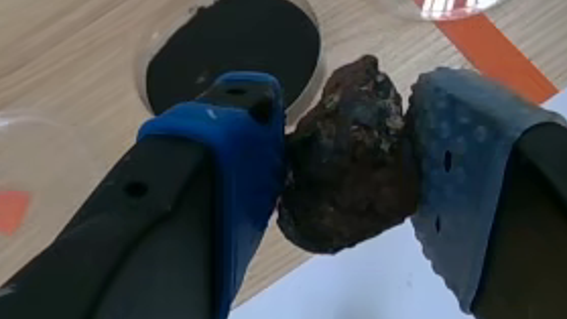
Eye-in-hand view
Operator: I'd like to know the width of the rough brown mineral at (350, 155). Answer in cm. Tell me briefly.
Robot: The rough brown mineral at (350, 155) measures 2.3 cm across.
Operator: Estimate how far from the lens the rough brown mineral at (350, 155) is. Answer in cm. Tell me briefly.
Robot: The z-distance from the camera to the rough brown mineral at (350, 155) is 13.9 cm.
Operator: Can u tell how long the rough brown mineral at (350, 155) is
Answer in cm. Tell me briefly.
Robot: Measured along its longest side, the rough brown mineral at (350, 155) is about 3.3 cm.
